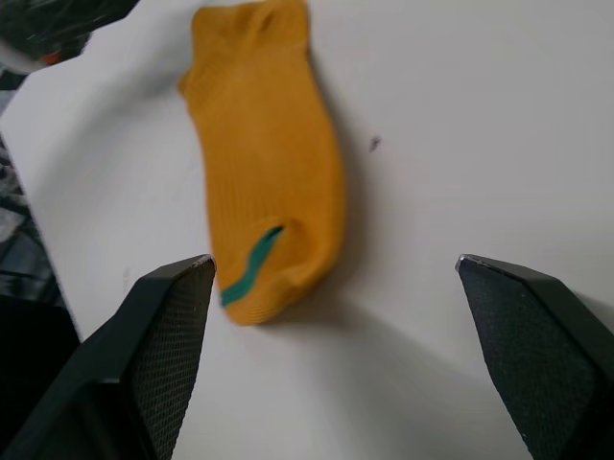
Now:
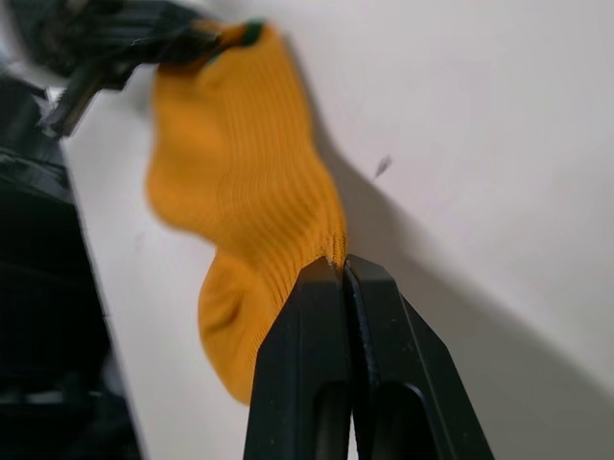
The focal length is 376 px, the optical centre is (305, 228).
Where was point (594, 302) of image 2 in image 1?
[603, 175]
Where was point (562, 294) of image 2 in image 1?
[573, 178]
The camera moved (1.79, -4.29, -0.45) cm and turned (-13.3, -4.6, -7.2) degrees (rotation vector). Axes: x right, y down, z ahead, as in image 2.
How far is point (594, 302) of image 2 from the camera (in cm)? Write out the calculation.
In image 1: (603, 175)
Lens distortion: too large to triangulate
Depth by eye ≈ 9.0 cm
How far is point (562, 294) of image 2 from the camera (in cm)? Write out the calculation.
In image 1: (573, 178)
Lens distortion: too large to triangulate
Depth by eye ≈ 9.4 cm
